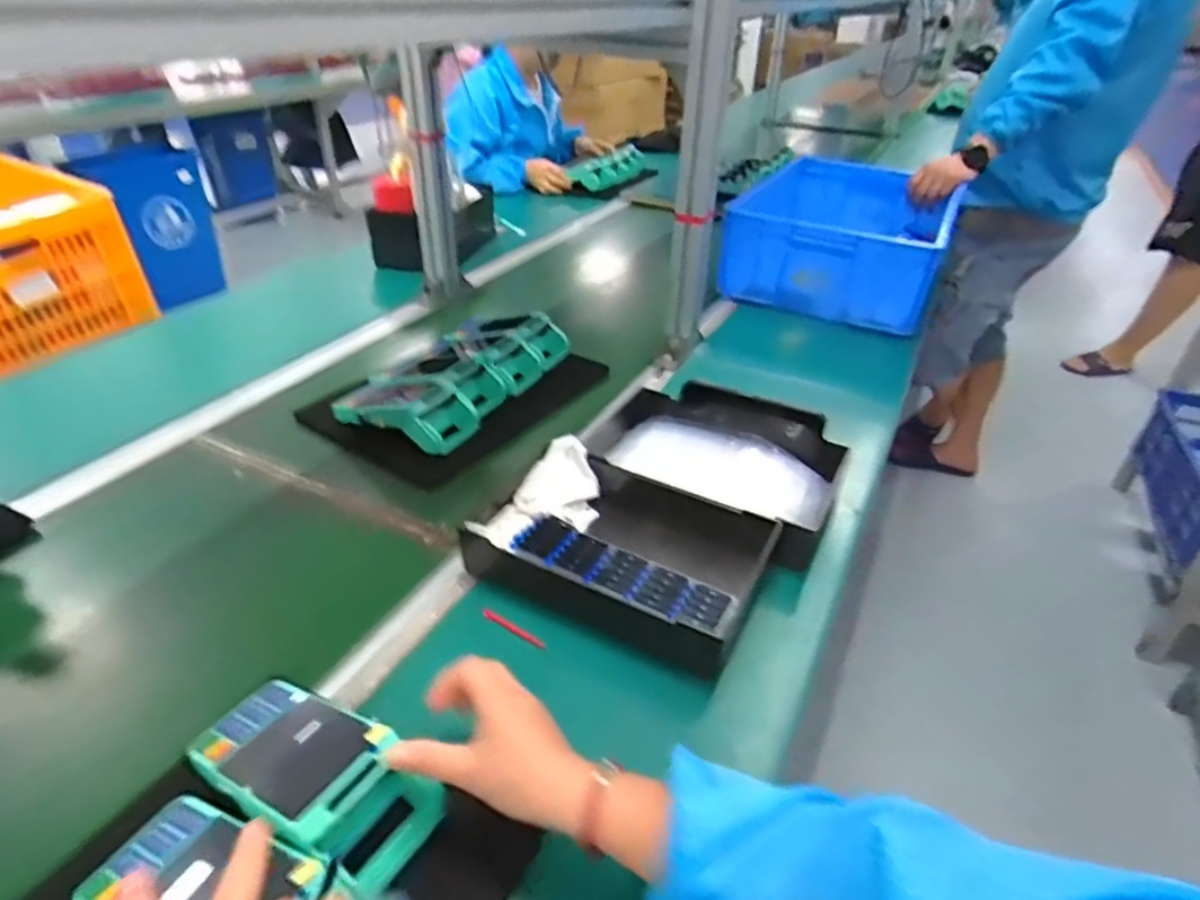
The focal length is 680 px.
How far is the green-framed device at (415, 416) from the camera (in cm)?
82.1
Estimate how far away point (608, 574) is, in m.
0.61
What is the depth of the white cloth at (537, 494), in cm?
67.1
